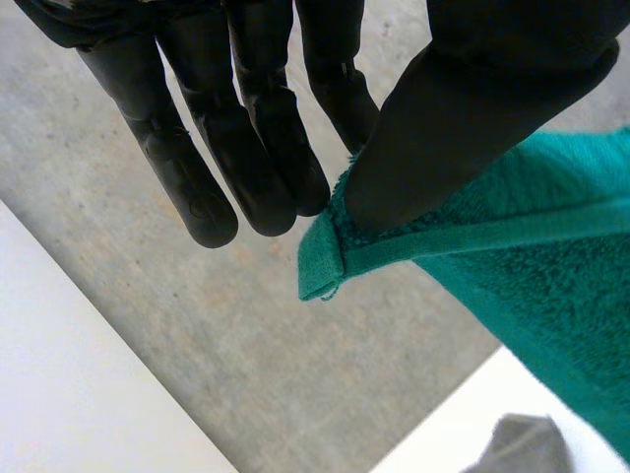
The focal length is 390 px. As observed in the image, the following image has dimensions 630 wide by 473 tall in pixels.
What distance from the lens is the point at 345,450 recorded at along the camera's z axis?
688 mm

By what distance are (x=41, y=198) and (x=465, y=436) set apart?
0.83 meters

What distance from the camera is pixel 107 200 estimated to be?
0.72 m

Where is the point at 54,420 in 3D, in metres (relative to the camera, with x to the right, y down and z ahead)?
(-0.321, 0.222, 0.470)

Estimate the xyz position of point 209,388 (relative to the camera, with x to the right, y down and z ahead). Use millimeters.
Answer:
(-194, 270, 698)

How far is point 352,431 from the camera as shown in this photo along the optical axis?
0.69 meters

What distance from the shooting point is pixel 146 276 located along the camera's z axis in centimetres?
70.9

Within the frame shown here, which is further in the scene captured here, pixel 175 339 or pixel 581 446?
pixel 175 339

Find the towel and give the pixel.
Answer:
(335, 255)

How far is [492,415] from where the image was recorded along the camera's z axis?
1.795ft

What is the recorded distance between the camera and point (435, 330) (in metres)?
0.70

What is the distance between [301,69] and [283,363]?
1.786 ft

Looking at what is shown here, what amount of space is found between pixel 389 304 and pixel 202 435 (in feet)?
1.32

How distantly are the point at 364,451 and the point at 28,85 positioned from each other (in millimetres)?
927

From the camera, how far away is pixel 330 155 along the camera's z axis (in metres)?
0.71

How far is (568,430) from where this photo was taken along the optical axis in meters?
0.42

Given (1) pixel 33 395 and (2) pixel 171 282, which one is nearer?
(1) pixel 33 395

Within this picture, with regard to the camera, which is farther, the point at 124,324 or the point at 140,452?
the point at 124,324
